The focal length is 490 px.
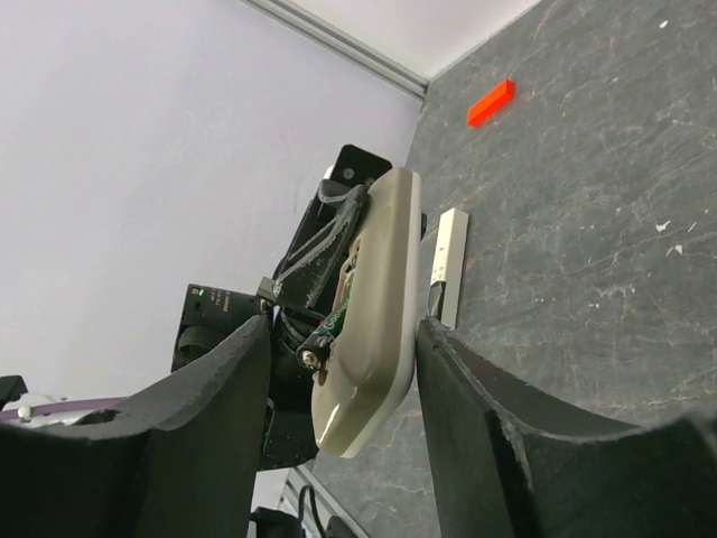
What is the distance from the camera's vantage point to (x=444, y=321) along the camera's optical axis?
54.8 cm

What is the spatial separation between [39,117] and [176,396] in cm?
79.3

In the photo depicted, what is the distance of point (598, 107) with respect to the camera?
470 mm

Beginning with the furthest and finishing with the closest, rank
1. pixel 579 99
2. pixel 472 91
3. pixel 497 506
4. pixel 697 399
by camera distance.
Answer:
pixel 472 91 > pixel 579 99 > pixel 697 399 > pixel 497 506

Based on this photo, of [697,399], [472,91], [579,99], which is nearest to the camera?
[697,399]

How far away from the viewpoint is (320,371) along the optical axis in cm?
16.1

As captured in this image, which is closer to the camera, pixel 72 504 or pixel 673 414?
pixel 72 504

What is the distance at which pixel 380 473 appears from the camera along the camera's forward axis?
0.585 m

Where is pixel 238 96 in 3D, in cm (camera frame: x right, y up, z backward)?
(-20.4, 29.1, -81.5)

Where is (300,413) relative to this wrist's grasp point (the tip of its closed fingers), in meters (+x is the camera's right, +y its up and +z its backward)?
(-0.037, -0.088, -0.203)

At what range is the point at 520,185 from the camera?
53.8 centimetres

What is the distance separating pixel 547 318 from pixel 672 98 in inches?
8.14

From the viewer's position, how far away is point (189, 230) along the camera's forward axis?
0.776m

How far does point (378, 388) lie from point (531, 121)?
20.08 inches

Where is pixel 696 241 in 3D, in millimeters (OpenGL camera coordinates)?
(234, 19, -338)

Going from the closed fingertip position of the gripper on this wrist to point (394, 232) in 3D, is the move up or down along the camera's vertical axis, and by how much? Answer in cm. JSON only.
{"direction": "up", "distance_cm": 3.1}

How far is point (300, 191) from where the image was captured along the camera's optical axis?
853 mm

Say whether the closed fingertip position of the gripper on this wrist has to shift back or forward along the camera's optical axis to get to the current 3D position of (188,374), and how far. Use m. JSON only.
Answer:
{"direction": "back", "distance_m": 0.053}

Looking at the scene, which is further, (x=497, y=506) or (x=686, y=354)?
(x=686, y=354)

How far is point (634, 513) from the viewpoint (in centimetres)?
4.3

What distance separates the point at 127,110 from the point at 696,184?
2.447 ft

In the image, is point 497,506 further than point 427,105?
No

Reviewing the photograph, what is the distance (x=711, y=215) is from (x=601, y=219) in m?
0.092

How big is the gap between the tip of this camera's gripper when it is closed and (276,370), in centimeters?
22.0

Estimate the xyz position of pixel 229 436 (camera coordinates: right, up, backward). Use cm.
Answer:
(-2.5, -3.3, -9.4)

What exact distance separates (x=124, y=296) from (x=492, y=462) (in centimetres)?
76.4

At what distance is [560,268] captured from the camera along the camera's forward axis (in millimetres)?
441
